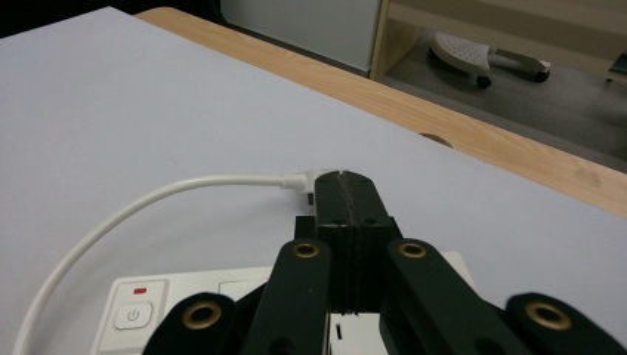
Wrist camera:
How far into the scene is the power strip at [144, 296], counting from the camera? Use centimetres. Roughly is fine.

Approximately 18 centimetres.

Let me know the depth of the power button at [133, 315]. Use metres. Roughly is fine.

Approximately 0.17 metres.

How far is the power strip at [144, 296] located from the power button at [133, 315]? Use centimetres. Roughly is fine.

Approximately 1 centimetre.

